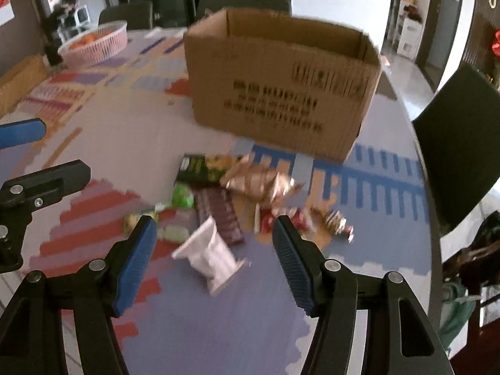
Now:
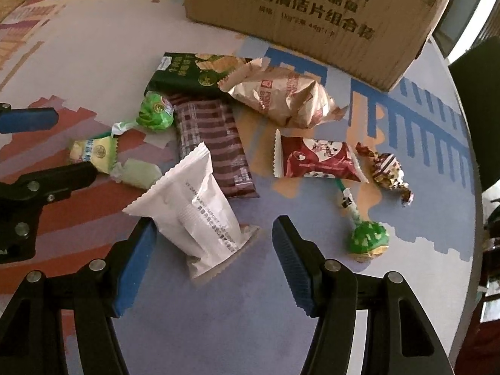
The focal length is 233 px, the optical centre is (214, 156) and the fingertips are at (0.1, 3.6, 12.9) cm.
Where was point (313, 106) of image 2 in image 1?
[275, 190]
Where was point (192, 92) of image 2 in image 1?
[205, 183]
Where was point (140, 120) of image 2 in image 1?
[173, 203]
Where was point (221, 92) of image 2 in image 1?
[222, 185]
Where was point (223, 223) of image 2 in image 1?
[225, 257]
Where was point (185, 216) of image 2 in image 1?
[204, 255]
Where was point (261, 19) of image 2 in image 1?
[247, 125]
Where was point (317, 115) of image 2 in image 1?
[278, 195]
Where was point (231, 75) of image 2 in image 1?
[228, 172]
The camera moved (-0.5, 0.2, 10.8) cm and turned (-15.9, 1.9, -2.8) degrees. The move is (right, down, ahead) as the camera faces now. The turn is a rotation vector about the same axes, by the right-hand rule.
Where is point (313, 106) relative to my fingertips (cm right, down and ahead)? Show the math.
Same point in image 1: (275, 190)
Lens distortion: too large to triangulate
Estimated depth ~ 12.8 cm
Right of the camera ~ 5.9 cm
Down from the camera ~ -3.0 cm
From the fingertips = (right, down, depth) - fingertips = (5.9, -3.0, 12.8) - (0.1, 3.6, 12.9) = (5.8, -6.6, -0.1) cm
If I closed now, would that point be between the fingertips? no
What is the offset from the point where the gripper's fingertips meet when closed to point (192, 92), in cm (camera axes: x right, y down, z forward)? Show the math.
Same point in image 1: (205, 183)
Lens distortion: too large to triangulate
Estimated depth ~ 16.8 cm
Right of the camera ~ -1.6 cm
Down from the camera ~ -4.8 cm
From the fingertips = (right, down, depth) - fingertips = (-1.6, -4.8, 16.8) - (0.1, 3.6, 12.9) = (-1.7, -8.4, 3.9) cm
If I closed now, would that point be between the fingertips? no
